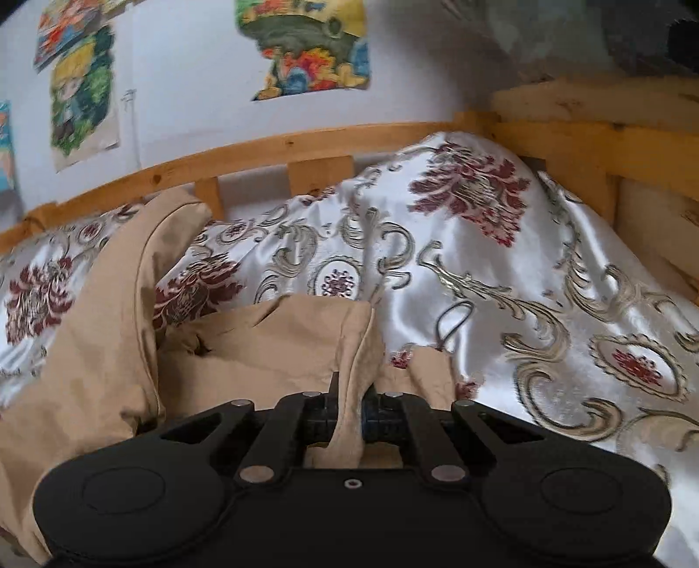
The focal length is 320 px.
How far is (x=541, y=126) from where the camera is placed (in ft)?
1.16

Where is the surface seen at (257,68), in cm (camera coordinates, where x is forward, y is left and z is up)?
(52.1, 19.4, 47.1)

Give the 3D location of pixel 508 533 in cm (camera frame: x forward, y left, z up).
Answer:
(3.9, -2.5, -3.7)

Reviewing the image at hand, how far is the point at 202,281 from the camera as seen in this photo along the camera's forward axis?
382 millimetres

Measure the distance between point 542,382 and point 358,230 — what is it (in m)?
0.29

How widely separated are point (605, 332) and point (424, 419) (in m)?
0.20

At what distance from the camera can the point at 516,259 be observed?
0.971 ft

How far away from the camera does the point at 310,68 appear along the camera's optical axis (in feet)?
1.73

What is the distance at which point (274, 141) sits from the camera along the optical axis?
1.750 ft

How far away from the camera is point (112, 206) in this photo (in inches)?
22.04

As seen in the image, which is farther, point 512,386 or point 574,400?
point 512,386

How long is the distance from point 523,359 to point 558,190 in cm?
25.4

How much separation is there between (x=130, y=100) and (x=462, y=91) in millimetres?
734

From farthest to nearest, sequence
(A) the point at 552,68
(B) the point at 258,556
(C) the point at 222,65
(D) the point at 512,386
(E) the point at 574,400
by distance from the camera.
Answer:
(C) the point at 222,65 > (A) the point at 552,68 > (D) the point at 512,386 > (E) the point at 574,400 > (B) the point at 258,556

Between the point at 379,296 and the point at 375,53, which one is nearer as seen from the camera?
the point at 379,296

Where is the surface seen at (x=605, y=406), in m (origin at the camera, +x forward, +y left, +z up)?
(0.122, -0.124, -0.052)

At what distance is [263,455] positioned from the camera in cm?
6.1

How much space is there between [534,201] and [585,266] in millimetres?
124

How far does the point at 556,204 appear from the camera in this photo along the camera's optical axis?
0.33m

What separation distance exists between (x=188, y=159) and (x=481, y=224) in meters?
0.54

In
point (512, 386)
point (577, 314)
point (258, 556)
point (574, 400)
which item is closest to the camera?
point (258, 556)

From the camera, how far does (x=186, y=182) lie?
55.5 cm

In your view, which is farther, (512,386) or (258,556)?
(512,386)
